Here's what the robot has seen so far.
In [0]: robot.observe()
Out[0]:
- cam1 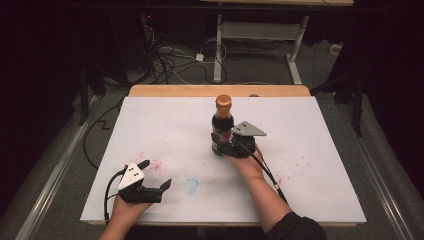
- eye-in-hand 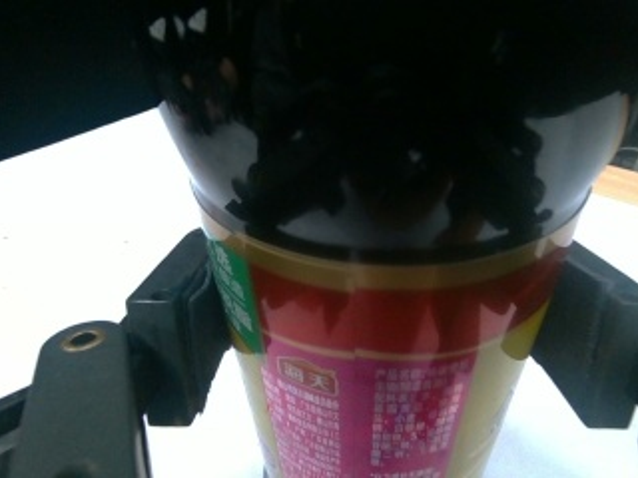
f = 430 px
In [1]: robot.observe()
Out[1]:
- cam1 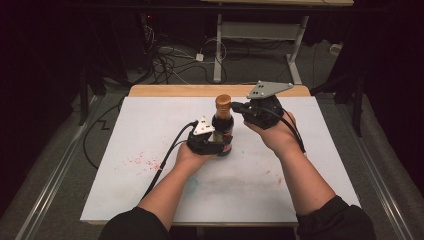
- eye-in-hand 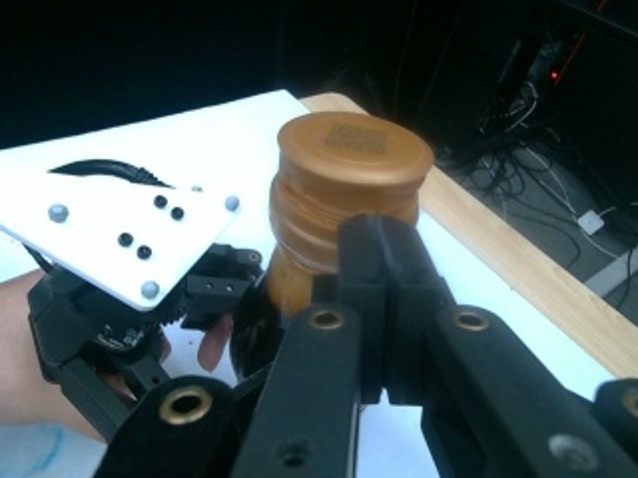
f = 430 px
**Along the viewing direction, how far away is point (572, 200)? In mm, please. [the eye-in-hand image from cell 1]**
1661

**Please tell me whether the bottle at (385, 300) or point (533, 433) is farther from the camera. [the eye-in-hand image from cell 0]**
point (533, 433)

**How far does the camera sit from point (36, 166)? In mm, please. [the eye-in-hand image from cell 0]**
355

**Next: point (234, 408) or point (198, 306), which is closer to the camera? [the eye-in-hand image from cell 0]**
point (198, 306)

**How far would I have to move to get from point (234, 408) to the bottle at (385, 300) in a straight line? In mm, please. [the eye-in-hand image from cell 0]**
146

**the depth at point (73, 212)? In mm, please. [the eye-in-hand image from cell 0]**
297

